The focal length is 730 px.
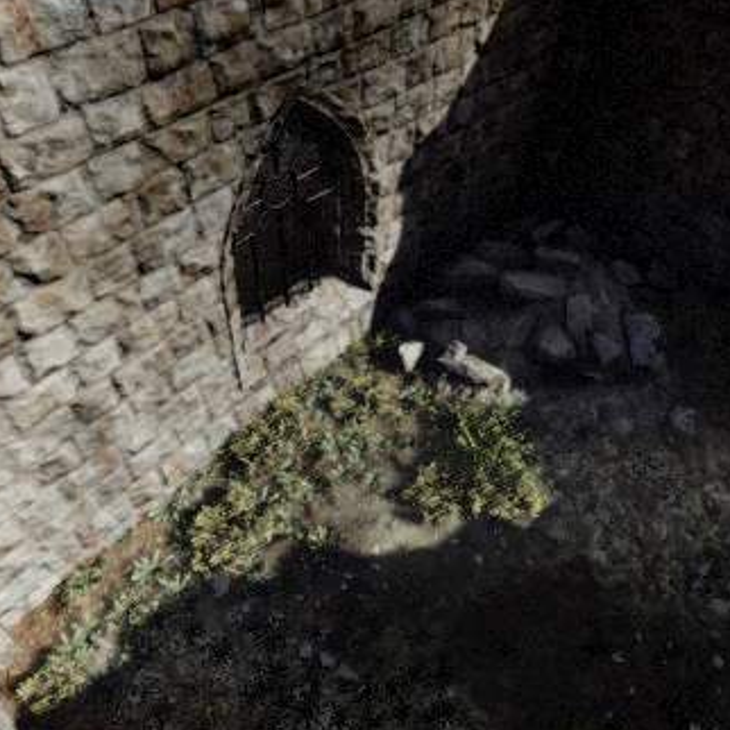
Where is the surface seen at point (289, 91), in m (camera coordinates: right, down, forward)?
(-0.60, -2.26, 5.94)

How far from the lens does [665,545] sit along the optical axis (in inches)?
308

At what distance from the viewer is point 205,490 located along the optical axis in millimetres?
8266

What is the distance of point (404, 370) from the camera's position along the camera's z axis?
29.8 feet

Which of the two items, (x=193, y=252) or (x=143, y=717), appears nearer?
(x=193, y=252)

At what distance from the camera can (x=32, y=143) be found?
4561 mm

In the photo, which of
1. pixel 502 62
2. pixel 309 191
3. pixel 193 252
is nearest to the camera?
pixel 193 252

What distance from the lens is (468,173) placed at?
893cm

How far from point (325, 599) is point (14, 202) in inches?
188

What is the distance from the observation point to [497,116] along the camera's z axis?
860cm

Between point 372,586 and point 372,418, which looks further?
point 372,418

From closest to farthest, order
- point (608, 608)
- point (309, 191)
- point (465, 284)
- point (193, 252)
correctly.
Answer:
point (193, 252)
point (608, 608)
point (465, 284)
point (309, 191)

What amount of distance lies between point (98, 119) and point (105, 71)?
12.4 inches

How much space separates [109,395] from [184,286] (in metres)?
1.17

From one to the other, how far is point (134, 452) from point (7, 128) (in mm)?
3731

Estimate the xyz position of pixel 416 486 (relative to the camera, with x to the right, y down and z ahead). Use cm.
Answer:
(60, 133, 809)

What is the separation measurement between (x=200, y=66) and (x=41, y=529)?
443 cm

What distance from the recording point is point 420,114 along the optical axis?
7.49 m

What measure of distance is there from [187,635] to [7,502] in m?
2.20

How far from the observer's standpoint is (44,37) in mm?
4214

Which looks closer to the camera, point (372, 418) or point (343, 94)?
point (343, 94)

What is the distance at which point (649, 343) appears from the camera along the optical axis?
352 inches

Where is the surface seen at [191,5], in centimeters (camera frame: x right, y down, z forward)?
(-111, -235, 474)
